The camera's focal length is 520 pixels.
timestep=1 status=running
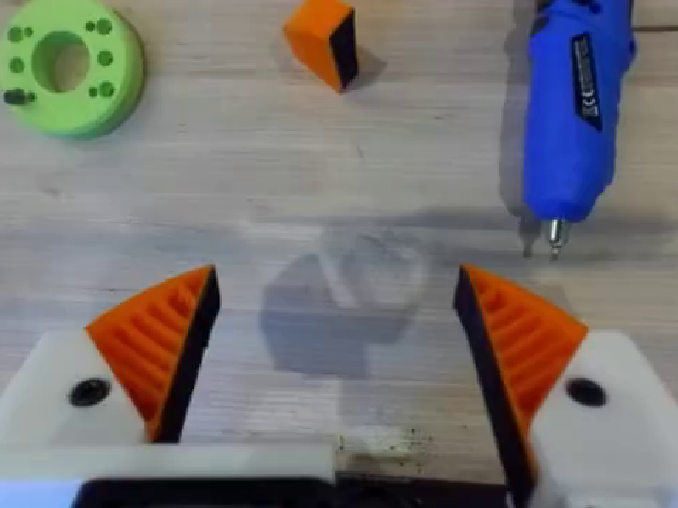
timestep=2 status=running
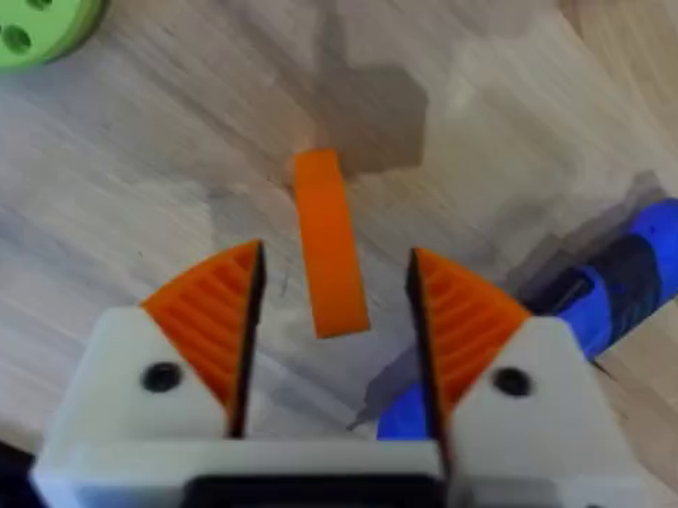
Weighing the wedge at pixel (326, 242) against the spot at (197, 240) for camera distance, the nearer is the wedge at pixel (326, 242).
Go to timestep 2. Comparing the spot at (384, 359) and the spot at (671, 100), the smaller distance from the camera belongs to the spot at (671, 100).
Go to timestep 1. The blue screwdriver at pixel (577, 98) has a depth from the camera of 26.8 centimeters.
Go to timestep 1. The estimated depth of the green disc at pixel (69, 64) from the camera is 32.8 centimeters.
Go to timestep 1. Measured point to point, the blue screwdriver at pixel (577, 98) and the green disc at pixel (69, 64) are 30.6 centimeters apart.
